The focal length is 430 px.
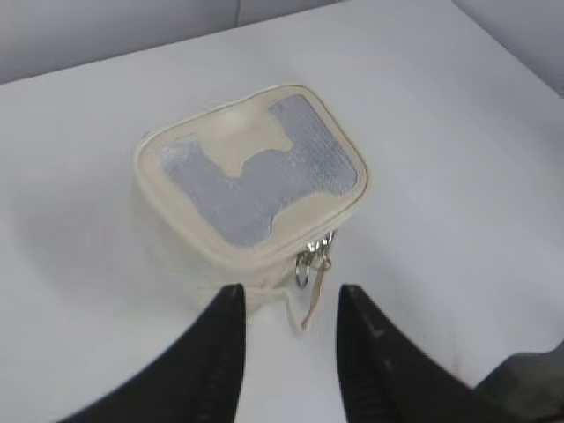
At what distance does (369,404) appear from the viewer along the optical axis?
0.084 metres

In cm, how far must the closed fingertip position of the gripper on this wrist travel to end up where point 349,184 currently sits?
25.9

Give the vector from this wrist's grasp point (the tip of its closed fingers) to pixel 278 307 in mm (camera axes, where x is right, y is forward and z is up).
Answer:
(-6, 328, -78)

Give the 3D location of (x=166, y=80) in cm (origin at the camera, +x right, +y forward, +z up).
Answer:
(-15.8, 59.1, 15.8)

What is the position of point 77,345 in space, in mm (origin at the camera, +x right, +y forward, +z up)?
(-184, 393, -133)

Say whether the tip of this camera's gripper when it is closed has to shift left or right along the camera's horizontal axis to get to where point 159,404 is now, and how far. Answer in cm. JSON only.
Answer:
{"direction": "left", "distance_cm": 2.1}

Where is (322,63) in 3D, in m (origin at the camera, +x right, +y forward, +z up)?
(0.063, 0.675, 0.208)

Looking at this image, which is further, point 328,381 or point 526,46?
point 526,46

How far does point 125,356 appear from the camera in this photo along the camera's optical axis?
1.298ft

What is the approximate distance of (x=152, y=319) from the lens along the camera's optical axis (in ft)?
1.370

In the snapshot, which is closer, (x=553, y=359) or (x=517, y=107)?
(x=553, y=359)

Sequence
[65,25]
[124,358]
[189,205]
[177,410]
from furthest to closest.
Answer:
[65,25]
[124,358]
[189,205]
[177,410]

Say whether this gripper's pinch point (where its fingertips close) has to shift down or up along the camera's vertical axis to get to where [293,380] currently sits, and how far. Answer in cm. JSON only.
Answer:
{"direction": "down", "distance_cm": 13.8}

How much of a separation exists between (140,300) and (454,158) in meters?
0.455

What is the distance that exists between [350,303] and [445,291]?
0.438 m

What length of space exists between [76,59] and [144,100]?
117 millimetres

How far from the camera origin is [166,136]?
1.165ft

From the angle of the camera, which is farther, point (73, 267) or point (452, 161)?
point (452, 161)

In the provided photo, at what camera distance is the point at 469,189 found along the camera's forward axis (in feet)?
1.940

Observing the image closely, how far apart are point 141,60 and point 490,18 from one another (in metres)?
0.636

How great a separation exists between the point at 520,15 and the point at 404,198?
46.6 cm

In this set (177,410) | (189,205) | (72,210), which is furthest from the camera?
(72,210)

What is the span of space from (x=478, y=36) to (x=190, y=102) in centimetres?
55.4

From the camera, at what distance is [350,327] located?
100 millimetres

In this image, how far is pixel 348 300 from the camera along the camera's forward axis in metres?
0.106

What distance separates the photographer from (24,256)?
16.83 inches

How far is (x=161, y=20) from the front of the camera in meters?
0.617
